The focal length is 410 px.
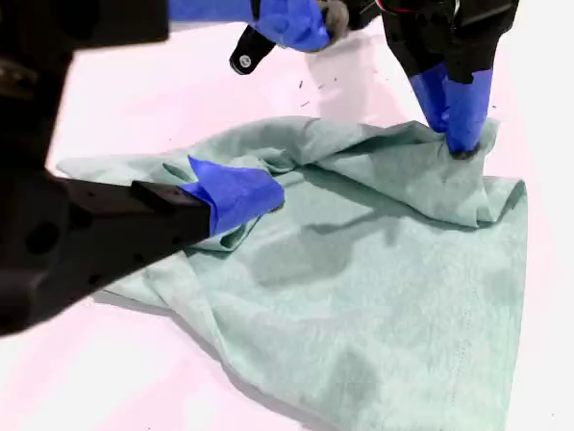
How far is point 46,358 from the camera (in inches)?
8.38

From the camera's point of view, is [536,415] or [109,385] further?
[109,385]

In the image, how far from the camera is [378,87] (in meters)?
0.29

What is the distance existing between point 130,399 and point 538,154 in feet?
0.76

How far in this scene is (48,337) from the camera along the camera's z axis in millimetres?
221

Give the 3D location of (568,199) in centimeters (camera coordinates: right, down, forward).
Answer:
(13.1, -0.8, 18.7)

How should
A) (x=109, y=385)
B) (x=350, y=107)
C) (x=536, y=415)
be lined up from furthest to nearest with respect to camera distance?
1. (x=350, y=107)
2. (x=109, y=385)
3. (x=536, y=415)

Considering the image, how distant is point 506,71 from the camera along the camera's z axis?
0.852 ft

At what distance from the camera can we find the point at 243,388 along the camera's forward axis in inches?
6.80

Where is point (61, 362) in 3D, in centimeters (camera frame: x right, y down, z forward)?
(-10.4, 7.5, 20.9)

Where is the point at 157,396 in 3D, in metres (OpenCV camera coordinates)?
(-0.053, 0.082, 0.182)

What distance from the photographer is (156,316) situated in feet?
0.69

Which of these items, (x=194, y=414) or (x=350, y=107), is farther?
(x=350, y=107)

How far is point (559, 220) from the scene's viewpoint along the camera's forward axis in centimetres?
18.1

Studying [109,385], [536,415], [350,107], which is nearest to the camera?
[536,415]

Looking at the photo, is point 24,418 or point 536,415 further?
point 24,418

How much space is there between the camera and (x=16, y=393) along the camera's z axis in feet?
0.67

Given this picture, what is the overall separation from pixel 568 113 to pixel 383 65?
0.443 ft

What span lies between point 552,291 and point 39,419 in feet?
0.72

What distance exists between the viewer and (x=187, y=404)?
176 millimetres

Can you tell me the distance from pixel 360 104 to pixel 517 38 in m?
0.12

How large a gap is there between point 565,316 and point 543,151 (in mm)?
101
